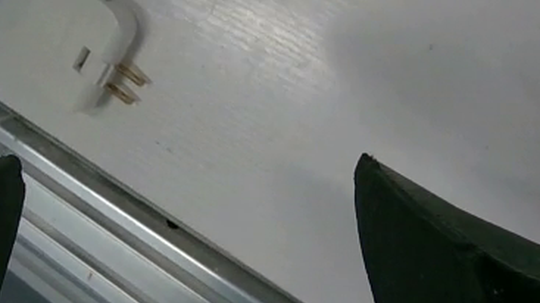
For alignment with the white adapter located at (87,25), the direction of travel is left.
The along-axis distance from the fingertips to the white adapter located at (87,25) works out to 13.1 centimetres.
